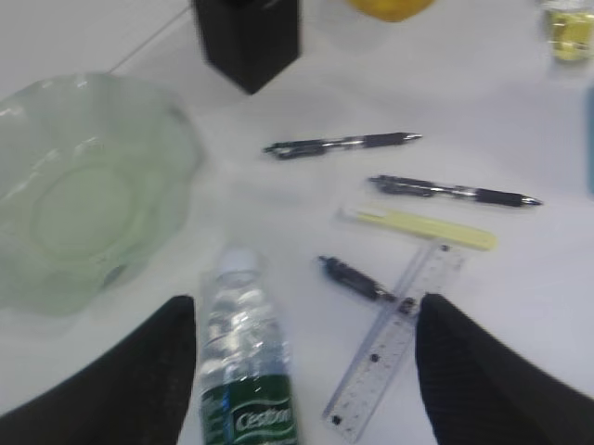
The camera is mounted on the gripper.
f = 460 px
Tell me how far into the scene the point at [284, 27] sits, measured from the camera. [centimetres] 43.4 centimetres from the camera.
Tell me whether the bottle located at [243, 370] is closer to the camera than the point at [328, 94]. Yes
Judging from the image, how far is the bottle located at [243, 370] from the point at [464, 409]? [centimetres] It comes to 22.0 centimetres.
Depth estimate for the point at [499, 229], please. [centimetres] About 38.4 centimetres.
